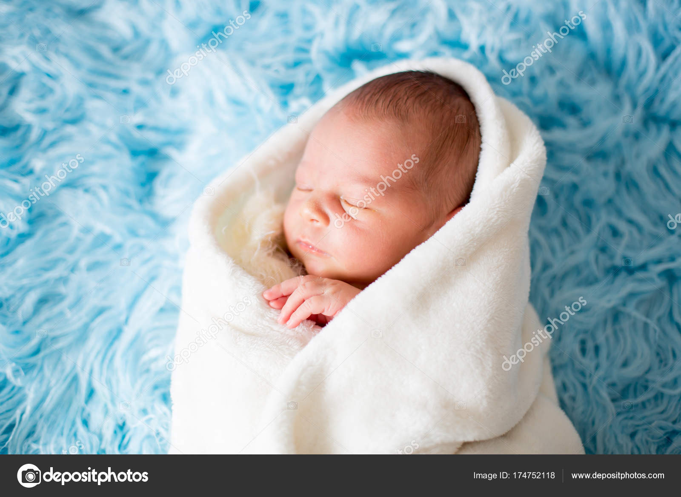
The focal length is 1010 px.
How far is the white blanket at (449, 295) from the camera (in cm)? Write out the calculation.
Edges: (170, 444), (583, 444)
True size ≈ 23.0 cm
Size in the image = 583 - 170 = 413 px
Distance = focal length · true size / size in the image = 1010 · 23.0 / 413 = 56.2 cm
